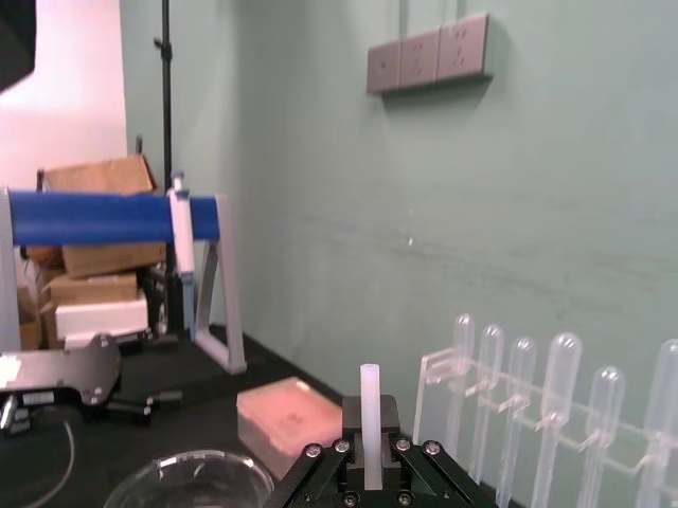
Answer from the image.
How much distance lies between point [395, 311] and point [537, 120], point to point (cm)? 45.2
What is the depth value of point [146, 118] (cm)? 208.4
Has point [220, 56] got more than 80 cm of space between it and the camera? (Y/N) Y
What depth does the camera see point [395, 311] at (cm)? 88.8
